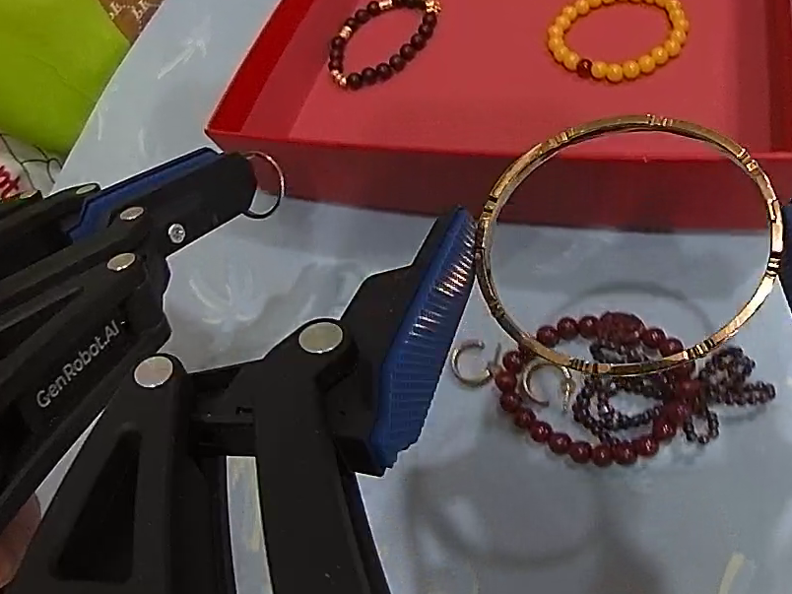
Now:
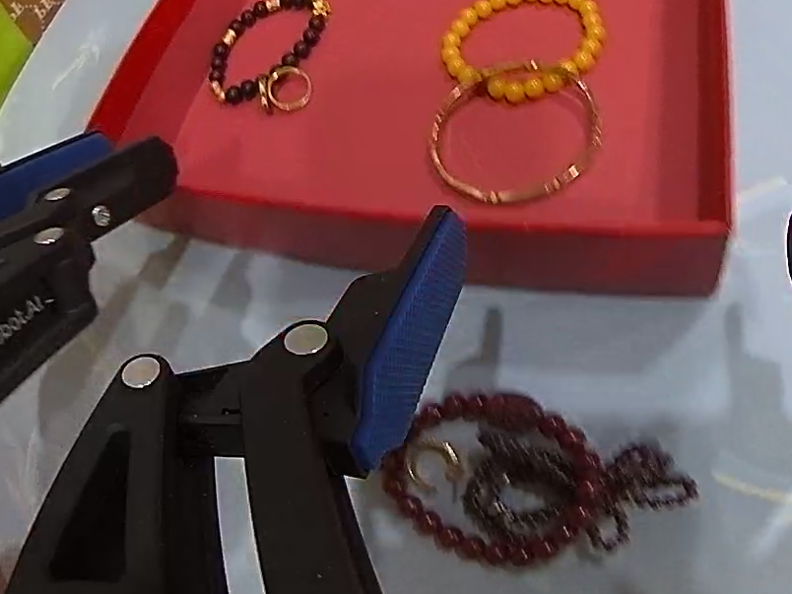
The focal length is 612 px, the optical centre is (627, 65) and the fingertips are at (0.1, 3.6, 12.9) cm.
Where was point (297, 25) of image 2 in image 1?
[410, 21]
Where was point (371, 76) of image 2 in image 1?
[483, 63]
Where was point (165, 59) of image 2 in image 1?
[286, 51]
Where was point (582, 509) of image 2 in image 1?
[679, 410]
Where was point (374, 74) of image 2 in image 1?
[486, 61]
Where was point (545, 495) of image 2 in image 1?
[647, 400]
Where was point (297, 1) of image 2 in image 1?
[408, 1]
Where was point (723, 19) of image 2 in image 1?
[791, 5]
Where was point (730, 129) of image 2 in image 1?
out of view
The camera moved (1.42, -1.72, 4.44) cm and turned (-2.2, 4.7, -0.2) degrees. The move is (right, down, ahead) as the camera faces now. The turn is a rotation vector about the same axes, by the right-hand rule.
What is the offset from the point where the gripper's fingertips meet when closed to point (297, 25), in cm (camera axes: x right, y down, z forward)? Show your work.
Match in image 1: (410, 21)
Lens distortion: too large to triangulate
Estimated depth ~ 26.3 cm
Right of the camera ~ -15.9 cm
Down from the camera ~ -1.9 cm
Offset = (right, down, depth) - fingertips = (-15.9, -1.9, 26.3) - (0.1, 3.6, 12.9) = (-16.0, -5.5, 13.4) cm
Between the fingers? no
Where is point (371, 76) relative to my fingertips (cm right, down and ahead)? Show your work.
Match in image 1: (483, 63)
Lens distortion: too large to triangulate
Estimated depth ~ 24.0 cm
Right of the camera ~ -10.7 cm
Down from the camera ~ 0.5 cm
Offset = (right, down, depth) - fingertips = (-10.7, 0.5, 24.0) - (0.1, 3.6, 12.9) = (-10.8, -3.1, 11.1) cm
Between the fingers? no
